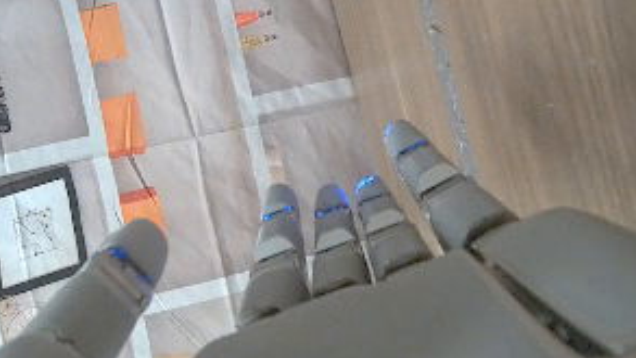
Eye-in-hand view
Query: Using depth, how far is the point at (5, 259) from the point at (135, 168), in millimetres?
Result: ~152 millimetres
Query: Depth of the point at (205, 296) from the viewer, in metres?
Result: ~0.508 metres
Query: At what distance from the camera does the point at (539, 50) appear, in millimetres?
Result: ~190 millimetres
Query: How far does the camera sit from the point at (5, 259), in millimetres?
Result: ~491 millimetres
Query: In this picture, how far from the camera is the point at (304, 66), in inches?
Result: ~20.9 inches
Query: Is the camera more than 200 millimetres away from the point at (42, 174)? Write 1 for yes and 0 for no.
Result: 1
